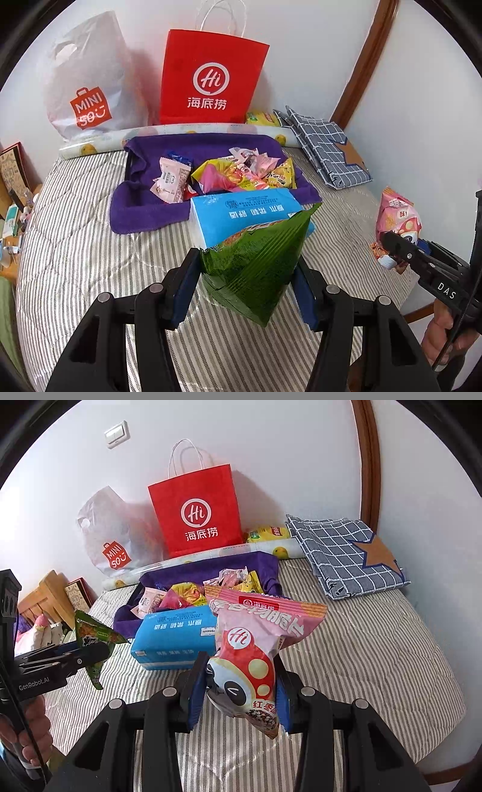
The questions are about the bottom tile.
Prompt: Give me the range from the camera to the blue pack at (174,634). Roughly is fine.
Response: It's 25 cm away.

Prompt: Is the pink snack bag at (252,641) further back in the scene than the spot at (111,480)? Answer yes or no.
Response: No

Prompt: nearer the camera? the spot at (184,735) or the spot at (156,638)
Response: Pretty sure it's the spot at (184,735).

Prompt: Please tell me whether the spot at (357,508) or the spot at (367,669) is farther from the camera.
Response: The spot at (357,508) is further.

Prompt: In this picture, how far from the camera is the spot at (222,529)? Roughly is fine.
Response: I'd estimate 47 cm.

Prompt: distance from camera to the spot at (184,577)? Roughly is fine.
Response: It's 48 cm away.

